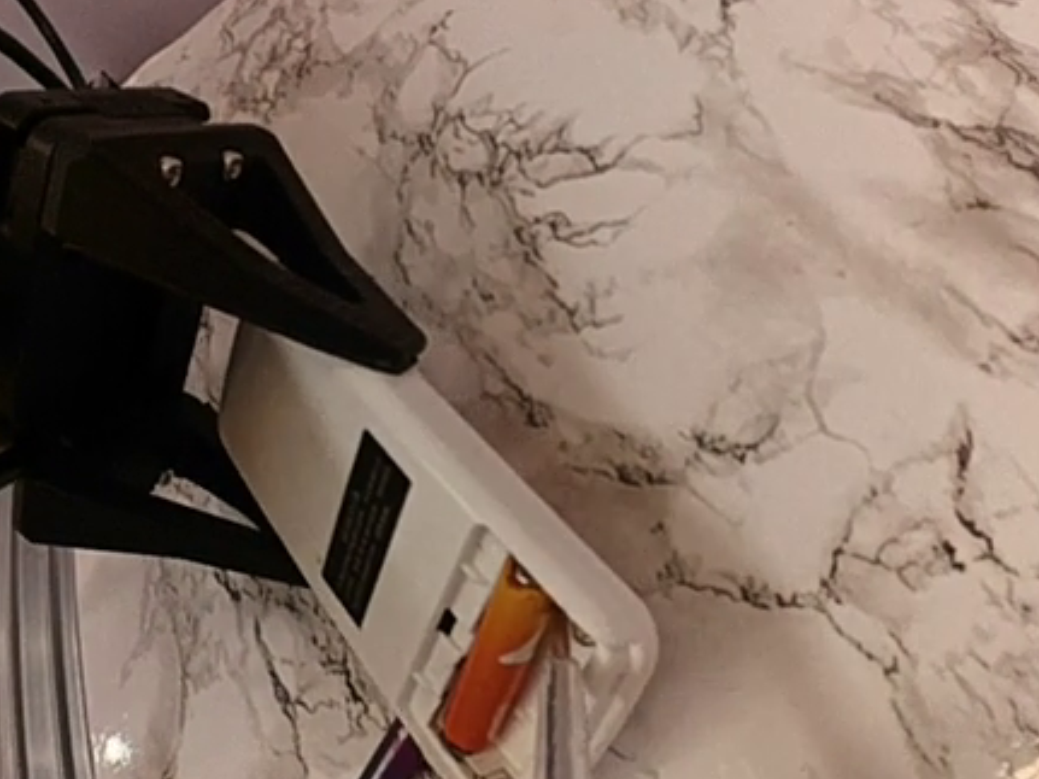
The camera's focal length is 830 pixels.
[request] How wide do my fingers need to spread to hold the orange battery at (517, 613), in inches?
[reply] 0.4 inches
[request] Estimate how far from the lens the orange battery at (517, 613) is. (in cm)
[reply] 13.1 centimetres
